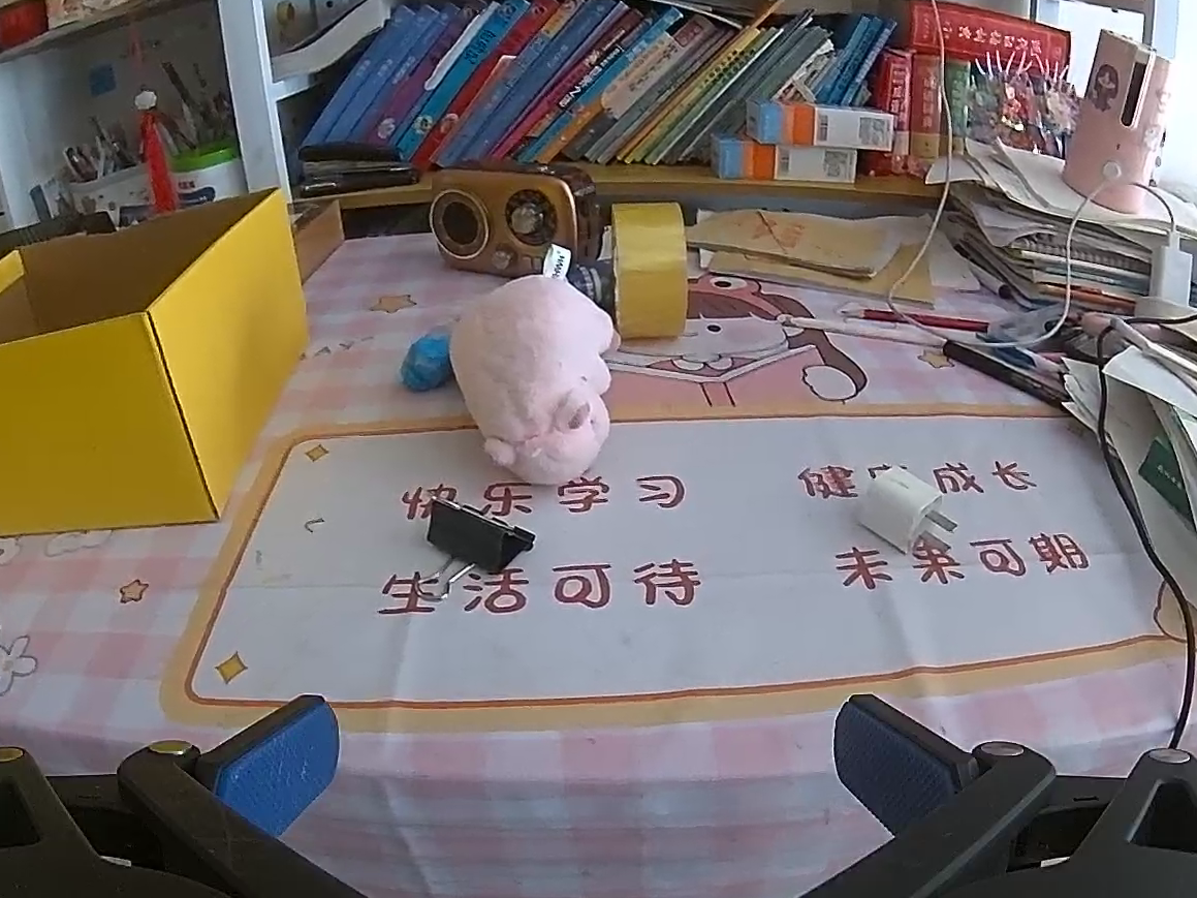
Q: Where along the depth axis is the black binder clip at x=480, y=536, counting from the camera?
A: About 33.5cm
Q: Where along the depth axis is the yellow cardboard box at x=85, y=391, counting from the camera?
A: About 31.5cm
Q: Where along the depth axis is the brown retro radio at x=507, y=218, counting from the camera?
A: About 57.2cm
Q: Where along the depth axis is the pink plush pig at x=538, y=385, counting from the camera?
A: About 34.9cm
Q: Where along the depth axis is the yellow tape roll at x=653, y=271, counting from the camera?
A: About 45.5cm
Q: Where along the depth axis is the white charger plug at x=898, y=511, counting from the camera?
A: About 33.0cm
